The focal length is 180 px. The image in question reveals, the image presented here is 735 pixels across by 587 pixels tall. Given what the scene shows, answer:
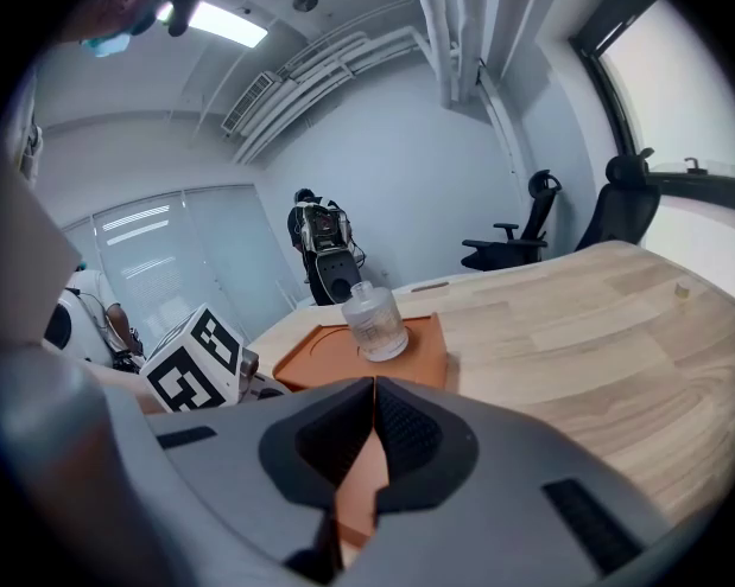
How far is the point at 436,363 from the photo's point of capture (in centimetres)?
20.6

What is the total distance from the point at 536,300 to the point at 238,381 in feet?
1.521

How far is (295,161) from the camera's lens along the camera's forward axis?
2.005 m

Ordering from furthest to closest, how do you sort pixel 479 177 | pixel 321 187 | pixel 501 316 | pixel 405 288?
pixel 321 187
pixel 479 177
pixel 405 288
pixel 501 316

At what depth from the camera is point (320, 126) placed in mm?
1696

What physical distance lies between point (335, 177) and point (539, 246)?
214.1 centimetres

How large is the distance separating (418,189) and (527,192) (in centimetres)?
104.2

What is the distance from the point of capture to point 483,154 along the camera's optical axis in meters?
1.278

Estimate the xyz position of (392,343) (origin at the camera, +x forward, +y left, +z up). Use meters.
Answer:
(0.210, -0.030, -0.060)

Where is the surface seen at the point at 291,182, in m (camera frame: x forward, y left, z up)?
(2.146, 1.064, 1.539)

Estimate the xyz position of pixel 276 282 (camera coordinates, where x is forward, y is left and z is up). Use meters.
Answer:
(2.326, 1.258, 0.143)

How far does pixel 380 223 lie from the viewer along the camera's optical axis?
6.573 feet

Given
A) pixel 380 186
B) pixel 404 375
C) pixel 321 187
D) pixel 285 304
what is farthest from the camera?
pixel 285 304

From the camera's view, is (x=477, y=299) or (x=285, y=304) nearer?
(x=477, y=299)

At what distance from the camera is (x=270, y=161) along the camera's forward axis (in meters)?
2.112

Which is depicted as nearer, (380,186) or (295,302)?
(380,186)

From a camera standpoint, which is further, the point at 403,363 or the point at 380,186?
the point at 380,186

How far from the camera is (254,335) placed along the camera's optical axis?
2.019 metres

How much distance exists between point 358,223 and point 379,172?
64.4 cm

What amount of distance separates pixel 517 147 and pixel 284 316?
10.204 feet

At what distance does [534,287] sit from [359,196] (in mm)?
2047

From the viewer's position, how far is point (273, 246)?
7.826ft

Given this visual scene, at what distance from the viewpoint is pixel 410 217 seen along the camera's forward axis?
1.852 m
